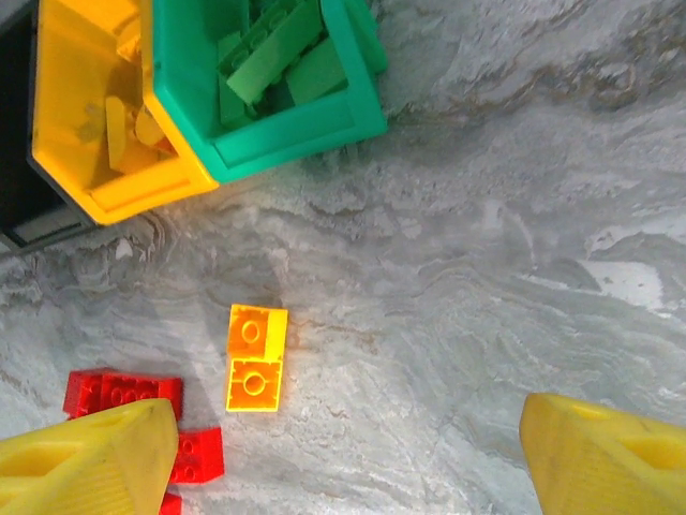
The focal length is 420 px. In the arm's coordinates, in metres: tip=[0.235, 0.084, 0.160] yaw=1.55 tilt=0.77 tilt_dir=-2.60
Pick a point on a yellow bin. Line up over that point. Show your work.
Yellow bin: at (108, 142)
Spot straight below the gripper: (474, 369)
Error right in the image ≈ -0.259 m
Error up in the image ≈ 0.172 m
Image right, in the arm's axes = (cos(yaw), sin(yaw)) = (cos(1.55), sin(1.55)) = (0.021, 1.000)
Image up, in the arm's axes = (-sin(yaw), cos(yaw)) = (-1.000, 0.021)
Move = error right × image right + error up × image up = -0.259 × (0.021, 1.000) + 0.172 × (-1.000, 0.021) = (-0.177, -0.255) m
New position = tip + move = (0.235, 0.084) + (-0.177, -0.255) = (0.058, -0.171) m
Distance to move = √((-0.177)² + (-0.255)²) = 0.310 m
Lined up already (within 0.02 m)? 0.310 ≥ 0.02, so no
